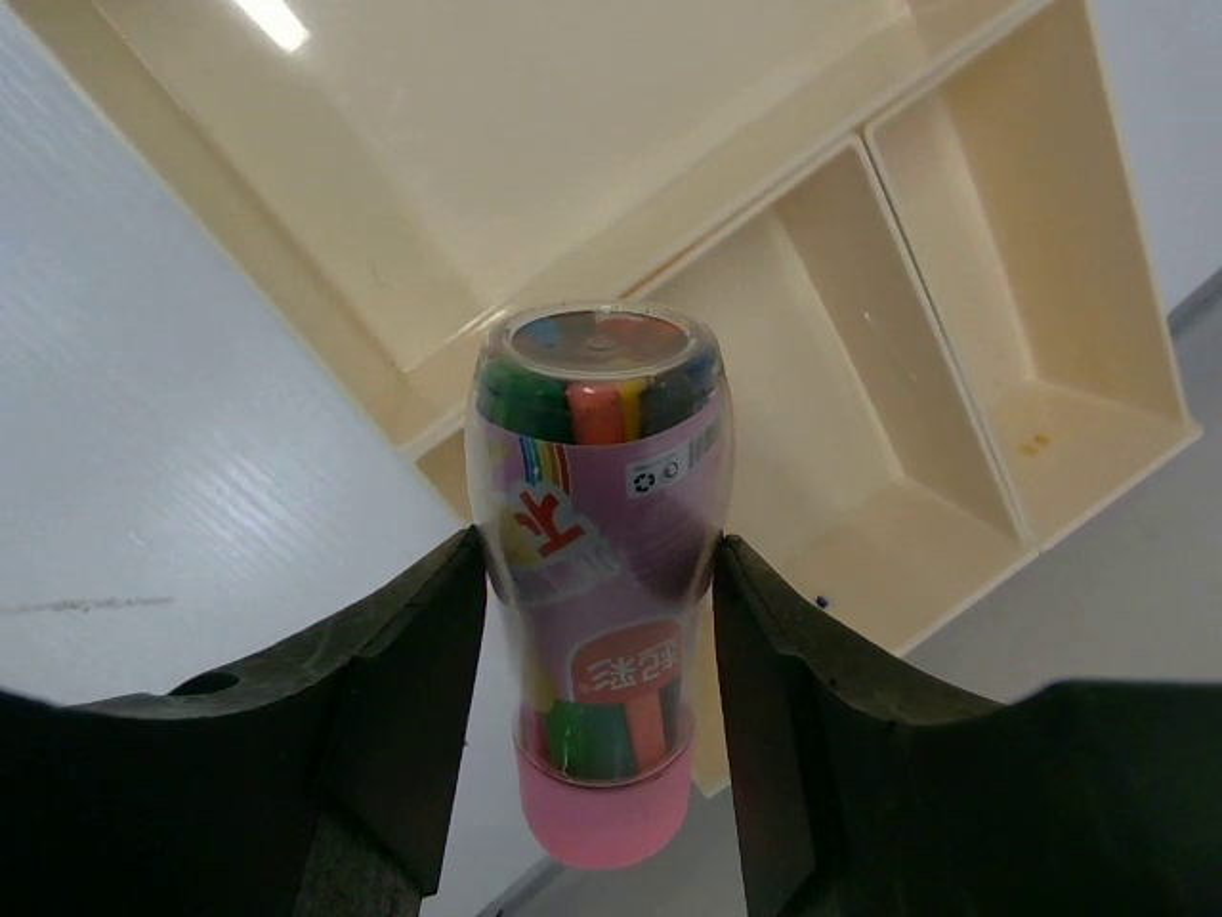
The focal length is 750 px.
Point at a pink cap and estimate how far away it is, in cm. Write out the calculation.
Pixel: (608, 818)
Endpoints: (525, 809), (687, 806)
Apparent size = √((687 - 525)² + (809 - 806)²) = 162 px
Actual size ≈ 3.5 cm
Distance from the camera = focal length · actual size / apparent size = 750 · 3.5 / 162 = 16.2 cm
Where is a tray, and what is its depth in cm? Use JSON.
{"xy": [535, 115], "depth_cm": 23.5}
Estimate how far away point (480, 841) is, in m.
0.344
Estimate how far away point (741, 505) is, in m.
0.313
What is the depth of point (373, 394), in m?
0.204
